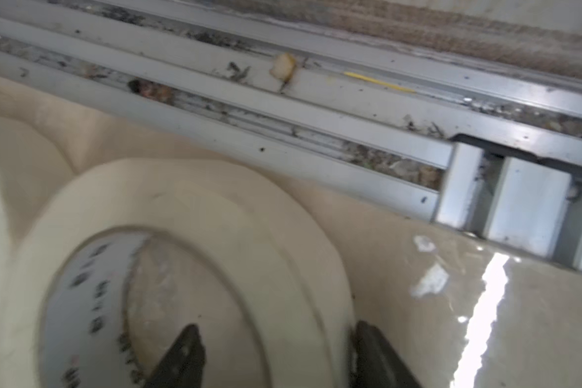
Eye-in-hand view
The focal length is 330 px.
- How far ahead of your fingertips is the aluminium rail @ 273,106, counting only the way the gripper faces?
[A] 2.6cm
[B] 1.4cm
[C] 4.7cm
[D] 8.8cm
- D
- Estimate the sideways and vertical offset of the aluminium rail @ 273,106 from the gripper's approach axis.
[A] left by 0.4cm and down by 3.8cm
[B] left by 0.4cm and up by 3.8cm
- B
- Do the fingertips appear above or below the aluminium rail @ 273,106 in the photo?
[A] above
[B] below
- B
